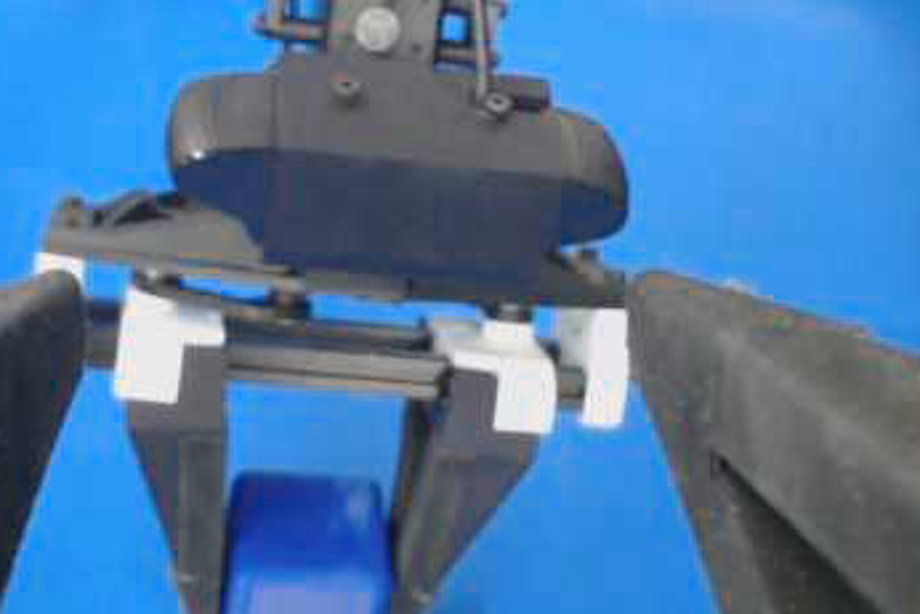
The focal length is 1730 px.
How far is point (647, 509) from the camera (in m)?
0.529
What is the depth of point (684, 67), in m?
0.740
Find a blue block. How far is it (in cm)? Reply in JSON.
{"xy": [312, 540], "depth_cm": 42.6}
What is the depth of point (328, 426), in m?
0.536
